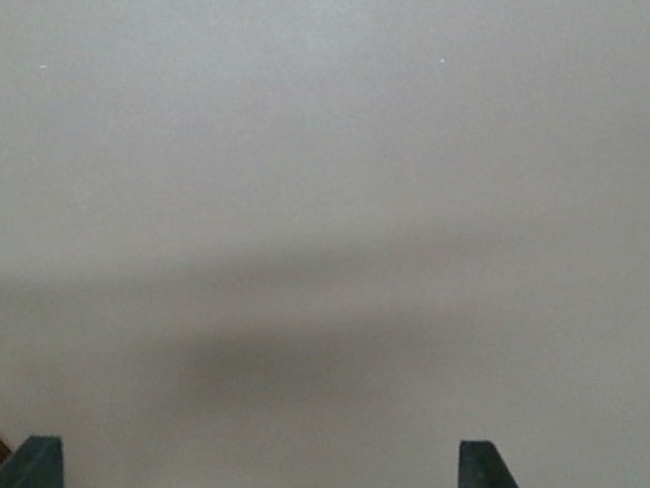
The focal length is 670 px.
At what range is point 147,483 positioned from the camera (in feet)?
2.074

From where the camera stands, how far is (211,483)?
2.082ft

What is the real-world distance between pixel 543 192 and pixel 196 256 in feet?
0.997

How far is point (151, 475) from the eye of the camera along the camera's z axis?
630mm

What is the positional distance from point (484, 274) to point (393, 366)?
0.116 meters

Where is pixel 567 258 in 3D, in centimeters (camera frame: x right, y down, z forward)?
(21.2, 1.2, 59.4)

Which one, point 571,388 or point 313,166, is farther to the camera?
point 571,388

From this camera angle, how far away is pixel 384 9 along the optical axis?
1.754 feet

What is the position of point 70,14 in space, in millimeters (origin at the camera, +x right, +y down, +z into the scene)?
(-206, -185, 524)

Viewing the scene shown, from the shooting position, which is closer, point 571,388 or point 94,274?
point 94,274

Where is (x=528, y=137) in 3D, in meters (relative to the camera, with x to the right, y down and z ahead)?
(0.171, -0.090, 0.566)

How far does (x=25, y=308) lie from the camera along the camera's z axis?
1.917ft

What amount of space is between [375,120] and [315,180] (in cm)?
7.2

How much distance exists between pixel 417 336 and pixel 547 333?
11.6 centimetres

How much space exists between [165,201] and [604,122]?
378mm

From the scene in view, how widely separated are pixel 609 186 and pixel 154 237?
1.290ft

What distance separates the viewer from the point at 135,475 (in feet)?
2.065

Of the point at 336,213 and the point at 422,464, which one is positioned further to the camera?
the point at 422,464

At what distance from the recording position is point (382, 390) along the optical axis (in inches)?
24.30

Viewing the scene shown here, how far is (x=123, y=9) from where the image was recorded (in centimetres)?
52.5

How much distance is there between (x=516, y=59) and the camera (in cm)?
54.9
